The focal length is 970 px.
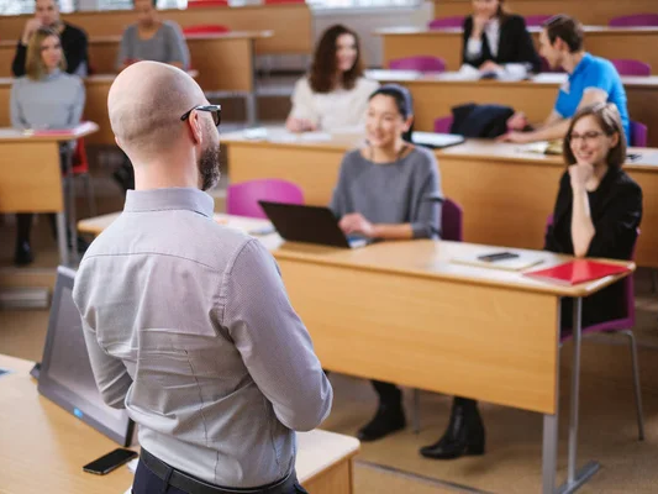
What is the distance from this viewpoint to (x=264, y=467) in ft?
4.90

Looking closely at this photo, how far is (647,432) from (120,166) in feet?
17.3

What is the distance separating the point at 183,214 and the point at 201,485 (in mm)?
428

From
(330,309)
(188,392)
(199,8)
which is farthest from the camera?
(199,8)

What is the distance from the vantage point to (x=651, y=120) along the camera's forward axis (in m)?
5.61

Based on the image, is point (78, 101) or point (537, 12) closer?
point (78, 101)

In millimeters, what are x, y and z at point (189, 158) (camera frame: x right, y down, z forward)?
(-206, -130, 1430)

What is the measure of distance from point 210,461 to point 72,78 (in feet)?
17.5

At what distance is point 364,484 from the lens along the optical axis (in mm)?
3329

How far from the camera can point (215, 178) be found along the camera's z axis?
150cm

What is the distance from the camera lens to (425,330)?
130 inches

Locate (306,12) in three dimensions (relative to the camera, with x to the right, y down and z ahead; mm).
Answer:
(-215, -2267, 9397)

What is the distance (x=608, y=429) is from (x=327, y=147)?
221 centimetres

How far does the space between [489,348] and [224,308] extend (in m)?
1.93

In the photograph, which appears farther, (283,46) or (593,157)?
(283,46)

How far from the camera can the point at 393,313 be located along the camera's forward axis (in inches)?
132

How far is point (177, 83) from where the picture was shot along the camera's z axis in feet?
4.56

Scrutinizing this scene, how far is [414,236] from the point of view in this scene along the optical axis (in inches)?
145

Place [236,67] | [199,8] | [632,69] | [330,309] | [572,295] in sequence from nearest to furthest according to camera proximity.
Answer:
1. [572,295]
2. [330,309]
3. [632,69]
4. [236,67]
5. [199,8]

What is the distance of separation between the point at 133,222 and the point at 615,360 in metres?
3.37

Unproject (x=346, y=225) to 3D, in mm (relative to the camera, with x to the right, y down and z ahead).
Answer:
(65, -81, 3653)

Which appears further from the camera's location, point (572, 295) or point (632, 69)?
point (632, 69)

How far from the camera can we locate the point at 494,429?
3.73m
